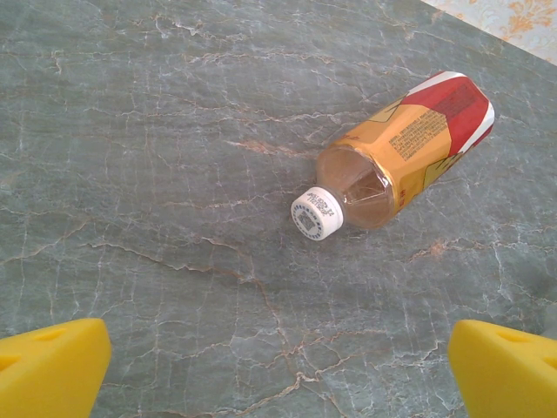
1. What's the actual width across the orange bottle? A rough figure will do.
Approx. 6 cm
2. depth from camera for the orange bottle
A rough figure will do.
Approx. 21 cm
